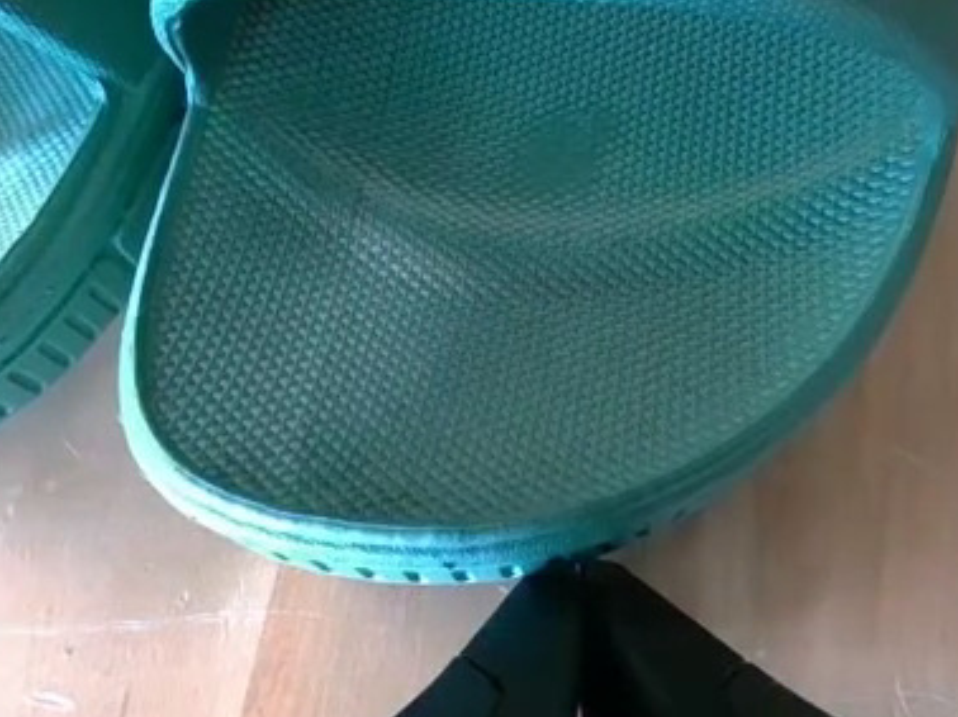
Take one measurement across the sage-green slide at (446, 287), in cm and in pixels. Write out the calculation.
Physical size: about 10.5 cm
Edge pixels: (138, 287), (903, 287)
Size in pixels = 903 - 138 = 765 px
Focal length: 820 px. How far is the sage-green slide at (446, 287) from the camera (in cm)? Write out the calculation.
Distance from the camera = focal length * physical size / size in pixels = 820 * 10.5 / 765 = 11.3 cm
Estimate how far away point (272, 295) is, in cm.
11.5
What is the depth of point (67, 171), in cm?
12.1
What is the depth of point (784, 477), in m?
0.113
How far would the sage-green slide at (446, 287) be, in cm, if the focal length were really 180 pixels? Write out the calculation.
Distance from the camera = focal length * physical size / size in pixels = 180 * 10.5 / 765 = 2.5 cm
